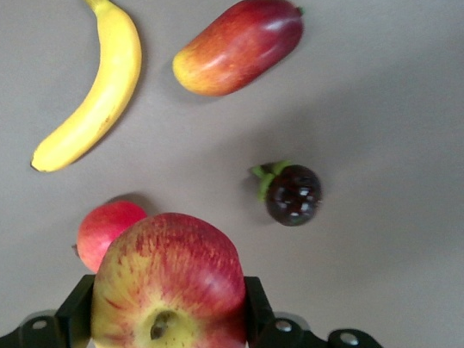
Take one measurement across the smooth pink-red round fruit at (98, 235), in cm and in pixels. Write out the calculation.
Physical size ≈ 7.4 cm
Opposite edges: (79, 257), (129, 201)
Size in the image = sqrt((129 - 79)^2 + (257 - 201)^2) = 75 px
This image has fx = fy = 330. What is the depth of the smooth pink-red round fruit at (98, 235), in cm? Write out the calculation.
Distance from the camera = focal length * physical size / size in the image = 330 * 7.4 / 75 = 32.6 cm
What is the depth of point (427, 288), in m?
0.392
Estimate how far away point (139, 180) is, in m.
0.375
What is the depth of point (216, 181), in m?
0.370
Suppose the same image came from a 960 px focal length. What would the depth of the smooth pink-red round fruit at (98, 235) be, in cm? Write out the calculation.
Distance from the camera = focal length * physical size / size in the image = 960 * 7.4 / 75 = 94.7 cm
